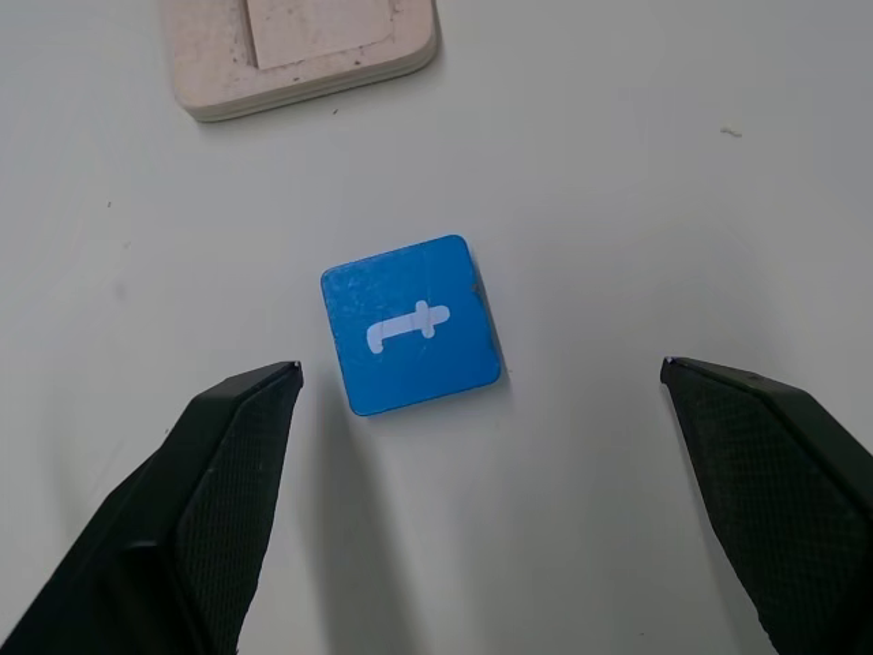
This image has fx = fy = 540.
lens-to-blue block distance:
4.4 inches
grip width for the blue block:
1.3 inches
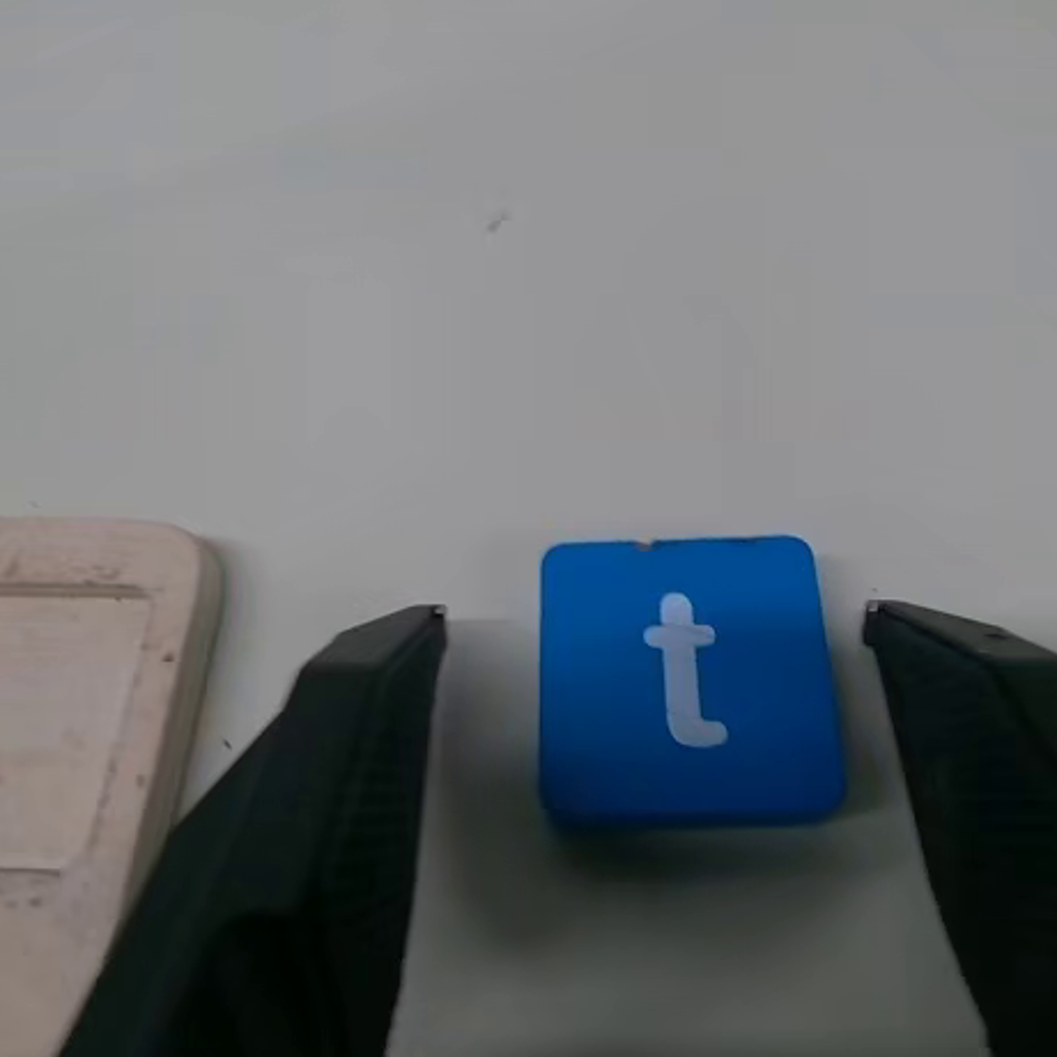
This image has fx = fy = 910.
lens-to-blue block distance:
4.2 inches
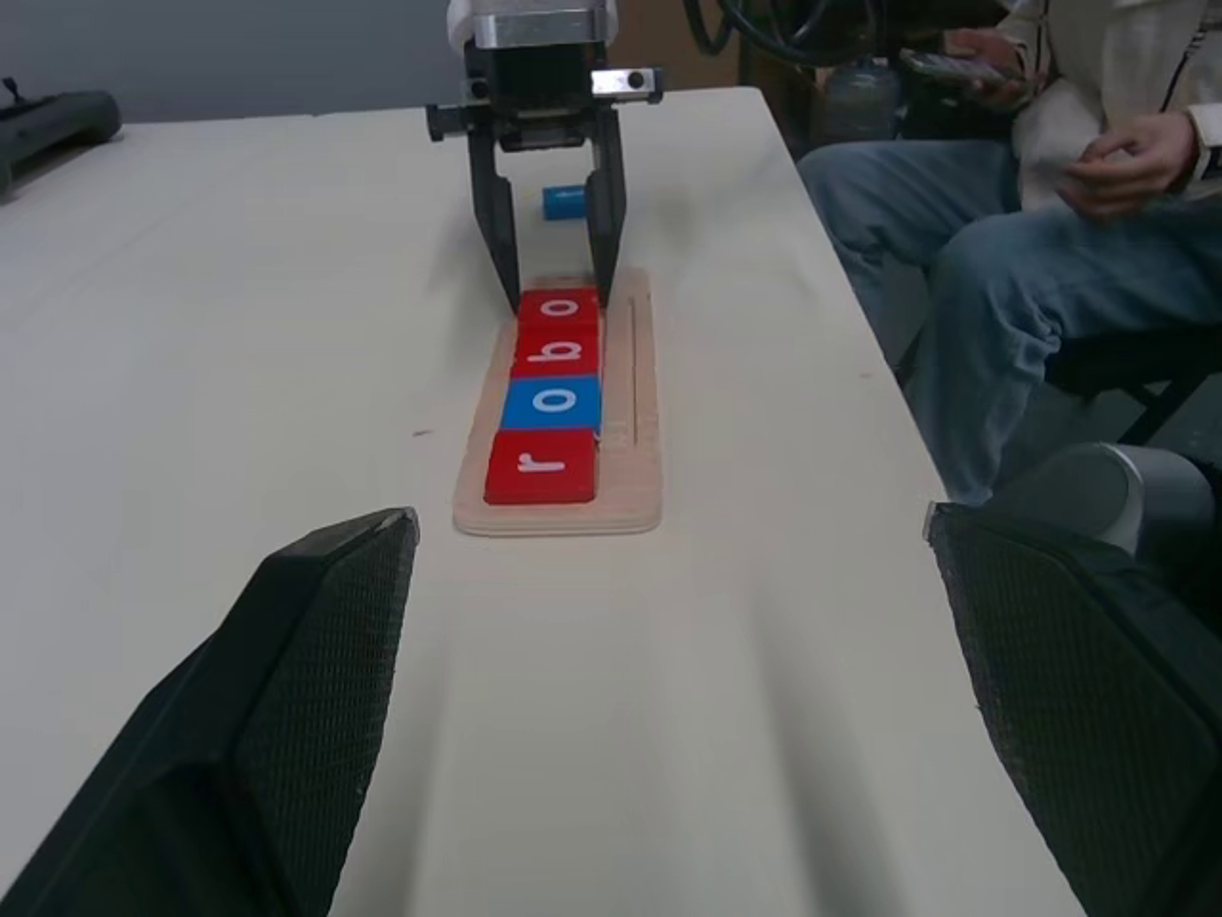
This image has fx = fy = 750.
lens-to-blue block near (566, 402) distance:
10.2 inches
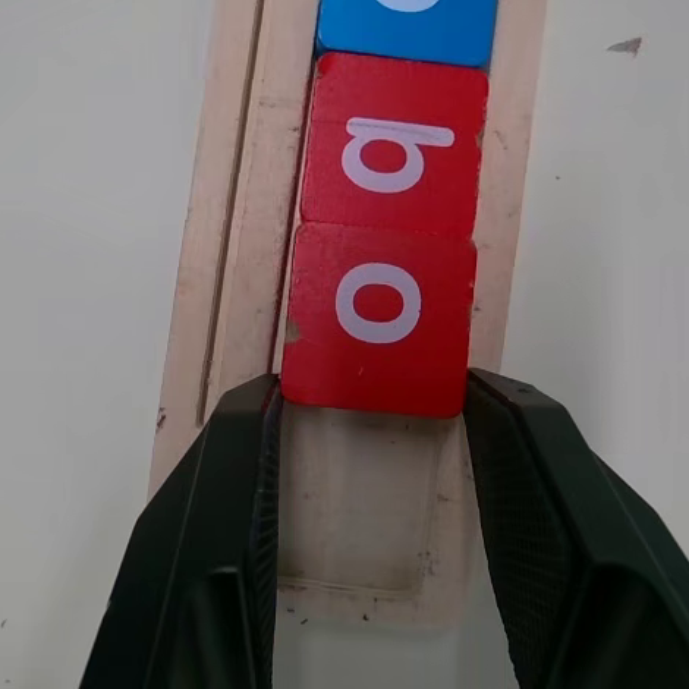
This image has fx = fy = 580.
lens-to-blue block near (418, 22) distance:
4.1 inches
